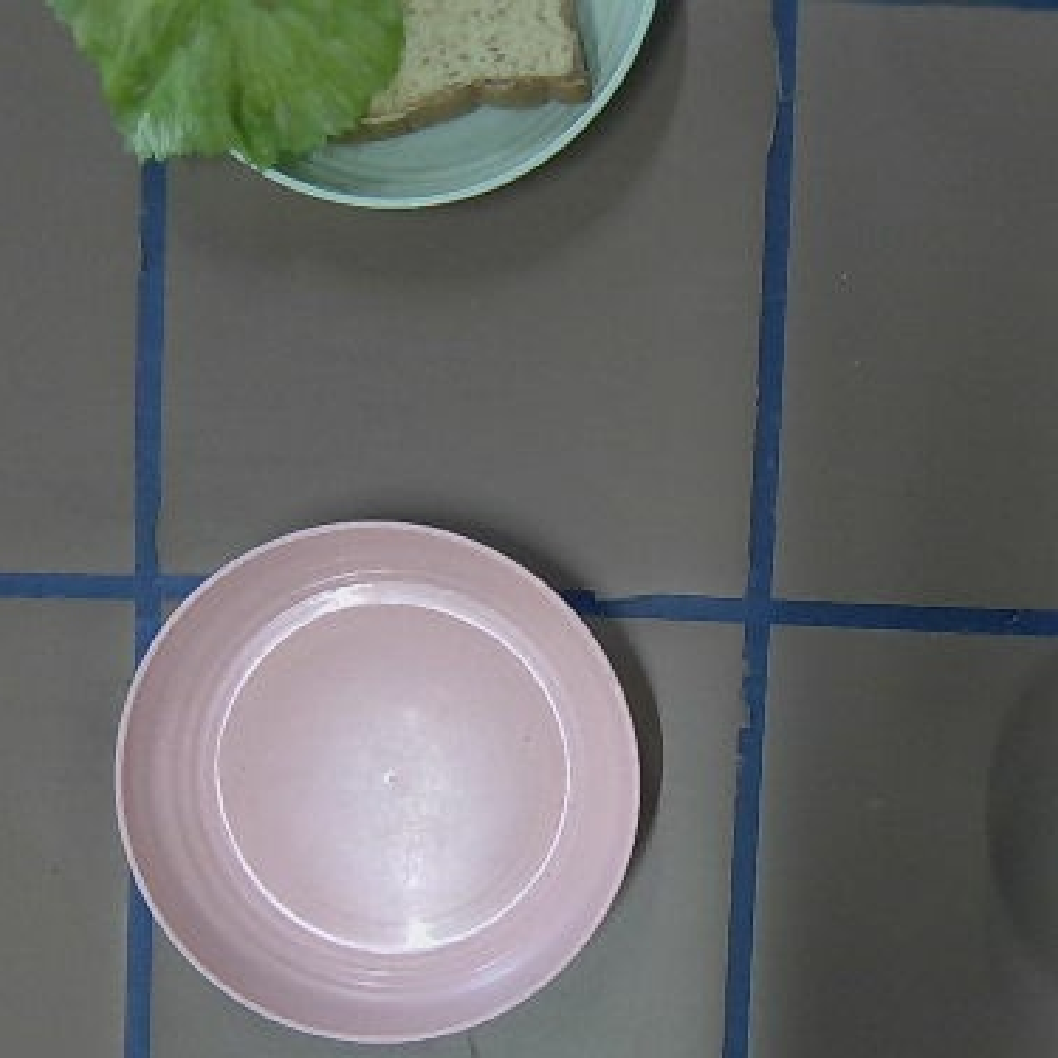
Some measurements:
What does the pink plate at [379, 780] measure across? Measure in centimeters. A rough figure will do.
Roughly 20 cm.
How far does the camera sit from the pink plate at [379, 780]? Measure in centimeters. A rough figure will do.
Roughly 52 cm from the viewpoint.
